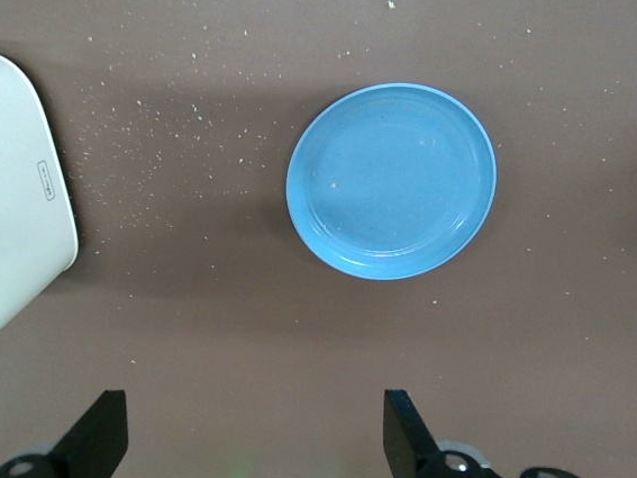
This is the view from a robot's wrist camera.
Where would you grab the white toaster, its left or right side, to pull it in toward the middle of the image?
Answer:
right
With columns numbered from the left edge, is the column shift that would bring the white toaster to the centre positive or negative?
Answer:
positive
